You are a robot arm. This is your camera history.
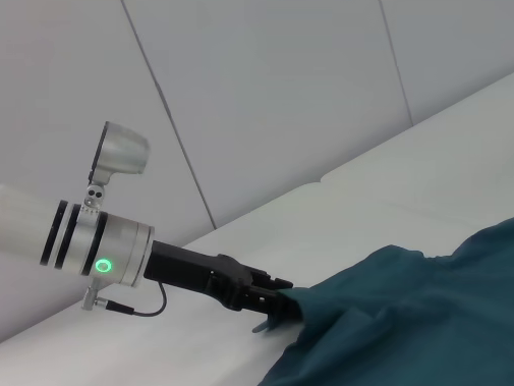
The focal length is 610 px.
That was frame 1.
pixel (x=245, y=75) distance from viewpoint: 92 centimetres
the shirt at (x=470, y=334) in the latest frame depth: 50 centimetres
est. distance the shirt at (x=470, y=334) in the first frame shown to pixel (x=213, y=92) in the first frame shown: 54 centimetres
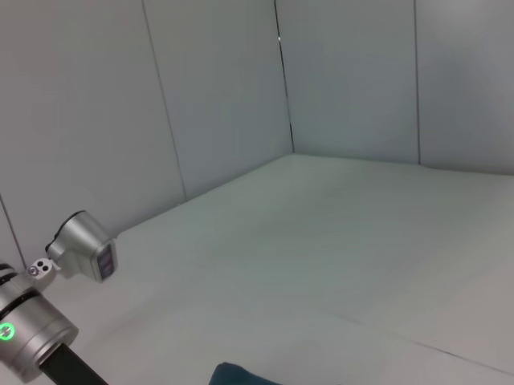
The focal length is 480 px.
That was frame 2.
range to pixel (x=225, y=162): 127 centimetres
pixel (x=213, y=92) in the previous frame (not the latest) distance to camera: 91 centimetres
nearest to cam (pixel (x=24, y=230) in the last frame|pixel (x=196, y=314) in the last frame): Pixel (x=196, y=314) in the last frame
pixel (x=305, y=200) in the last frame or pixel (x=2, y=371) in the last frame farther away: Pixel (x=305, y=200) in the last frame
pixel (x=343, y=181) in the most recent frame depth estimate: 113 centimetres
